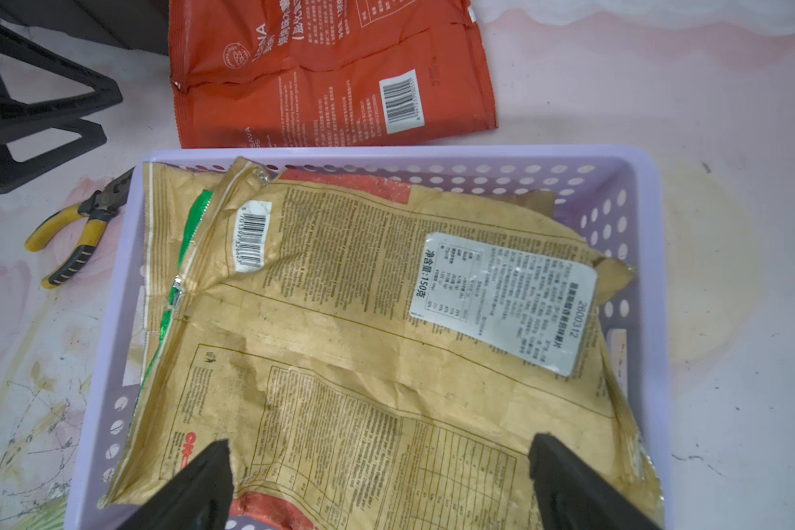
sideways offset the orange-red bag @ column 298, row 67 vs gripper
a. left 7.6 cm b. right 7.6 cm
a

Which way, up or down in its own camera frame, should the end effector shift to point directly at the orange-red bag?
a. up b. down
a

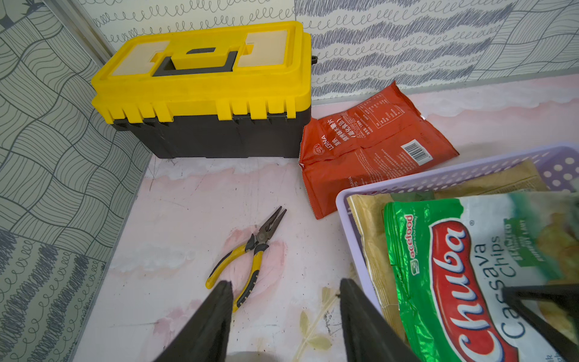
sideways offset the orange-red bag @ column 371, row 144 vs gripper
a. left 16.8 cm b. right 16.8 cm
b

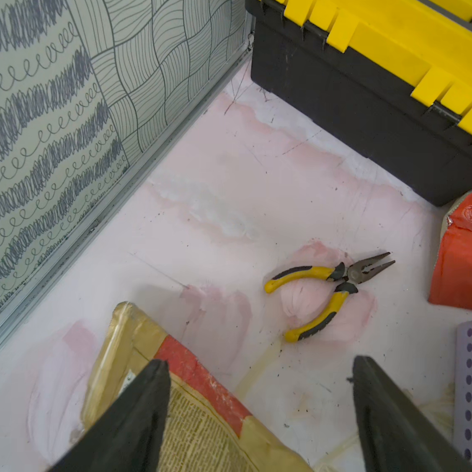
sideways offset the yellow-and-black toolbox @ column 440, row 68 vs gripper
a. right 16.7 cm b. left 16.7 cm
a

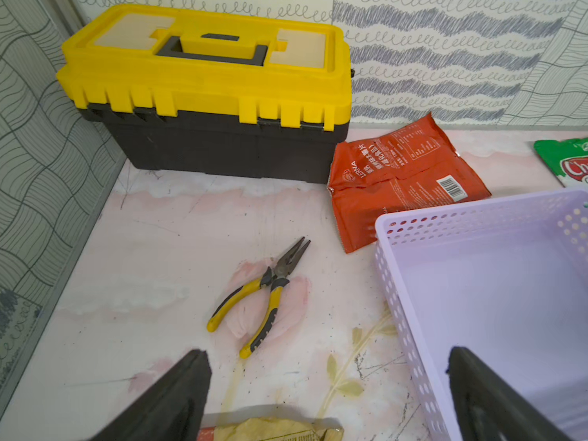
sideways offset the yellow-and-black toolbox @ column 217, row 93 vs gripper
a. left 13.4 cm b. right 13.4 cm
a

